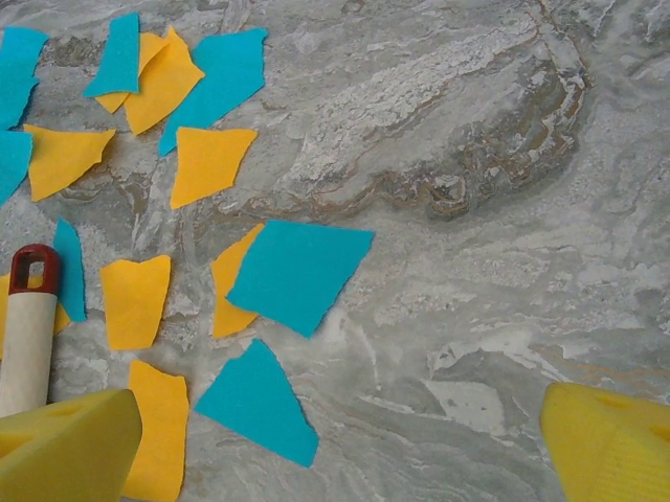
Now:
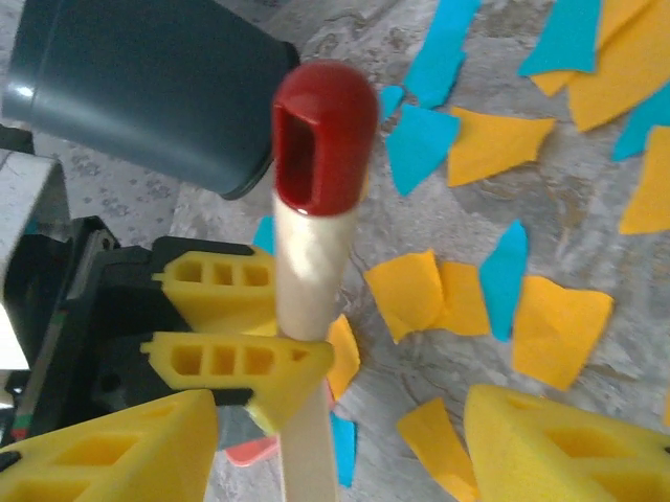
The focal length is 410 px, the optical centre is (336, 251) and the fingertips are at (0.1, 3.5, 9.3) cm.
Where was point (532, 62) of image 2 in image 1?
[94, 86]
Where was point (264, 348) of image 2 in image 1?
out of view
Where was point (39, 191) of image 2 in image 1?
out of view
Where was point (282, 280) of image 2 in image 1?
out of view
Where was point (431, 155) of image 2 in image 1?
[12, 174]
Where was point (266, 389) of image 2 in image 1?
out of view
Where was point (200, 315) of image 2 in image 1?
out of view
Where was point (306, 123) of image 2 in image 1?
out of view
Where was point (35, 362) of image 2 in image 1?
out of view
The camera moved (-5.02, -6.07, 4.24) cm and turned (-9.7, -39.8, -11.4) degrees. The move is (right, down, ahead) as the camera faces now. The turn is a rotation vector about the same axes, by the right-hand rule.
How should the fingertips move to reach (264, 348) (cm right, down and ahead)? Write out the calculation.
Same point in image 1: out of view, so can't triangulate
Estimated depth ≈ 14.1 cm
Right of the camera = (x − centre x) × depth / focal length = (264 − 336) × 14.1 / 410 = -2.5 cm
Down from the camera = (y − centre y) × depth / focal length = (348 − 251) × 14.1 / 410 = 3.3 cm
Offset = (right, down, depth) − fingertips = (-2.5, 3.3, 14.1) − (0.1, 3.5, 9.3) = (-2.6, -0.2, 4.8) cm
Is that point where the fingertips would close? no
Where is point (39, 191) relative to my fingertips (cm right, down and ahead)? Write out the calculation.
Same point in image 1: out of view, so can't triangulate
Estimated depth ≈ 9.5 cm
Right of the camera = (x − centre x) × depth / focal length = (39 − 336) × 9.5 / 410 = -6.9 cm
Down from the camera = (y − centre y) × depth / focal length = (191 − 251) × 9.5 / 410 = -1.4 cm
Offset = (right, down, depth) − fingertips = (-6.9, -1.4, 9.5) − (0.1, 3.5, 9.3) = (-7.0, -4.9, 0.2) cm
Is that point where the fingertips would close? no
